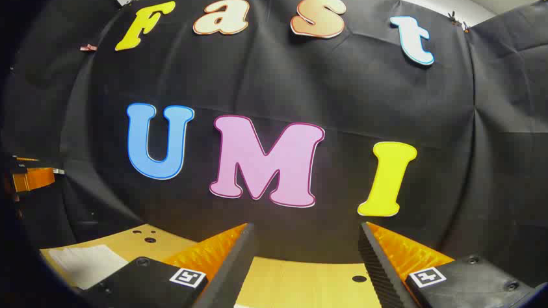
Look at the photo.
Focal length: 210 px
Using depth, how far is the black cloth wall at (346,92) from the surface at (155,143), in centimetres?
Around 49.4 cm

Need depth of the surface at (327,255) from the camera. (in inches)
Around 18.7 in

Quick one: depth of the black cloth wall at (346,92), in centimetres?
Around 41.8 cm

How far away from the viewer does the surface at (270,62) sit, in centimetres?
Around 42.4 cm

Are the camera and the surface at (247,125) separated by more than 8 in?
Yes

